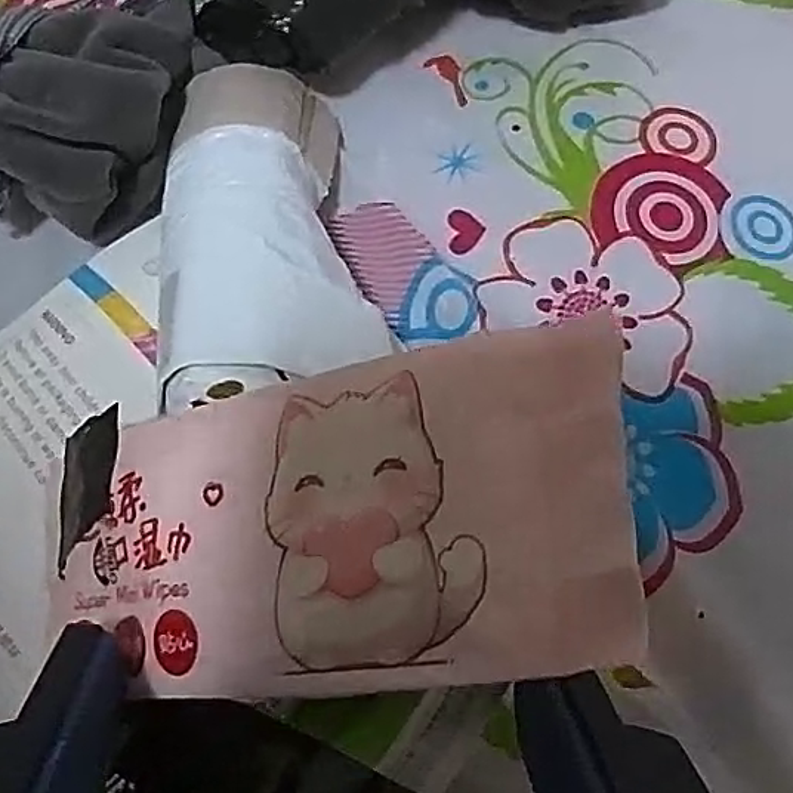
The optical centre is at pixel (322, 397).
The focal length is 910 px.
Find the pink wipes pack in the camera frame (x right, y up, z backward) and report its coordinates in mm.
(11, -11, -100)

